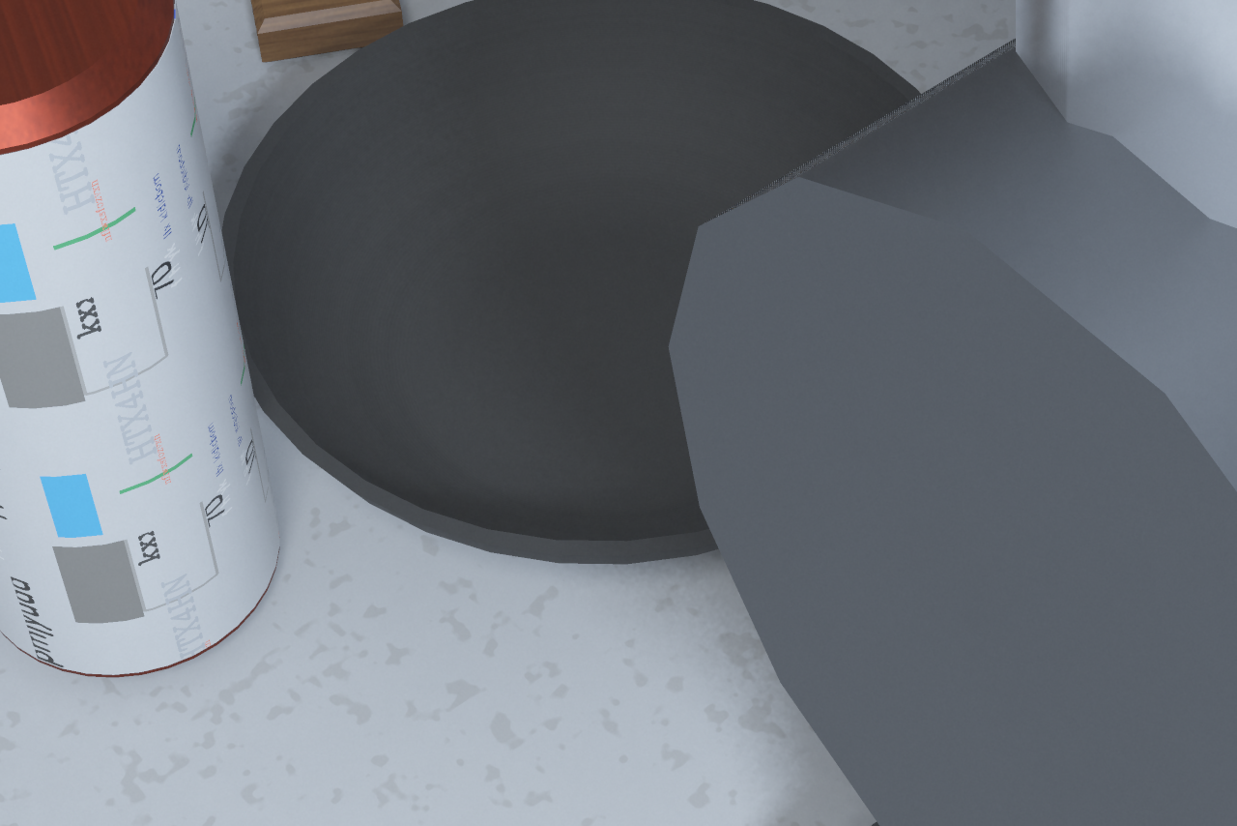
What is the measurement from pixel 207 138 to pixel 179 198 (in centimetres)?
15.8

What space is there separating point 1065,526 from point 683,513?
10.32 inches

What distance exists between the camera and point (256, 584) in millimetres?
460

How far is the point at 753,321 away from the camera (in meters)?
0.235

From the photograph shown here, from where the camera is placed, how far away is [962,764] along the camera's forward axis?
9.69 inches

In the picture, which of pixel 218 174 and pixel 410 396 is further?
pixel 218 174

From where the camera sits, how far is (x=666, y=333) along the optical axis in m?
0.501

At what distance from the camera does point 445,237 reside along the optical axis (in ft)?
1.689

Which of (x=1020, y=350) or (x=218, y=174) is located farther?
(x=218, y=174)

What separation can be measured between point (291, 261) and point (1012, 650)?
286mm

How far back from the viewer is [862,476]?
233mm

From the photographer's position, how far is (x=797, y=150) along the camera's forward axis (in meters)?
0.515

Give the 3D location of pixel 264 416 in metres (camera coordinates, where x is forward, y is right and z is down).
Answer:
(0.495, -0.066, 0.001)

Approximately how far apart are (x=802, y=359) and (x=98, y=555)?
0.728ft

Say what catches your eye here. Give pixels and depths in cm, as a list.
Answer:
- bowl [521, 254]: 51.4 cm

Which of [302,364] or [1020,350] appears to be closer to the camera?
[1020,350]

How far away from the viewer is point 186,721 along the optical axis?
1.487 feet

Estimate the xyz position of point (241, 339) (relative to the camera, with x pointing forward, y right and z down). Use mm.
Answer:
(431, -61, -12)
